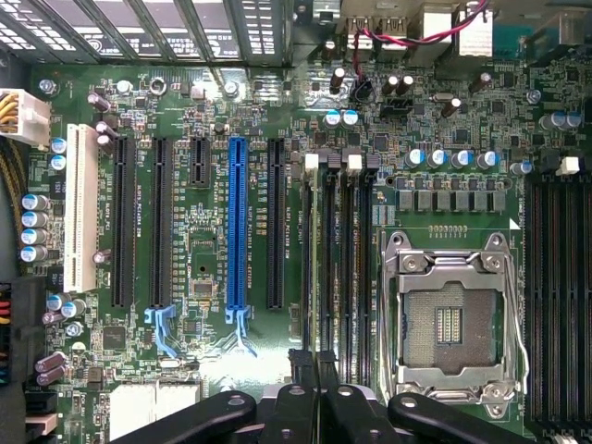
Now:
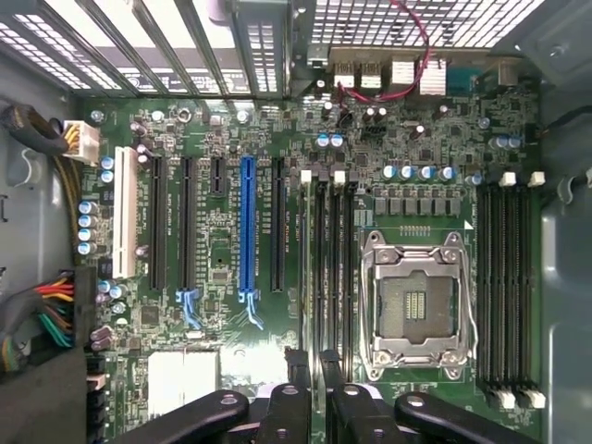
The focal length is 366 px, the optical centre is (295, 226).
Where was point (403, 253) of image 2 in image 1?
[434, 260]
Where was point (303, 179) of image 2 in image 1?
[308, 166]
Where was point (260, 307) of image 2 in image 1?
[253, 328]
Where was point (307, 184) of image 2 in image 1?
[313, 172]
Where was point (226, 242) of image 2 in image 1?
[210, 246]
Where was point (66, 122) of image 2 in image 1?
[1, 91]
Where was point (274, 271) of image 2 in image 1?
[271, 282]
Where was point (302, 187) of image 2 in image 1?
[306, 176]
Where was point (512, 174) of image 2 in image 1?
[575, 159]
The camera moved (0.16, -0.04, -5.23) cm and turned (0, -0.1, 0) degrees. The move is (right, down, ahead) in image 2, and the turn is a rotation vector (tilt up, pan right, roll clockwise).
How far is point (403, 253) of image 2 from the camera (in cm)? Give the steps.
Same point in image 1: (434, 260)
Lens distortion: small
Without the rotation = (434, 260) rotated by (0, 0.1, 0) degrees = (435, 260)
Shift in x = 435 - 403 = 32 px
Pixels from centre = 435 - 295 = 140 px
Depth = (focal length * move right - pixels from centre * move ahead) / shift = (366 * 0.16 - 140 * (-5.23)) / 32 = (58.56 - (-732.2)) / 32 = 790.76 / 32 = 24.7 cm
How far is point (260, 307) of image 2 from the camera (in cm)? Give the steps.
Same point in image 1: (253, 328)
Lens distortion: small
Without the rotation = (253, 328) rotated by (0, 0.1, 0) degrees = (254, 328)
Shift in y = 328 - 307 = 21 px
Pixels from centre = 328 - 226 = 102 px
Depth = (focal length * move down - pixels from centre * move ahead) / shift = (366 * (-0.04) - 102 * (-5.23)) / 21 = (-14.64 - (-533.46)) / 21 = 518.82 / 21 = 24.7 cm
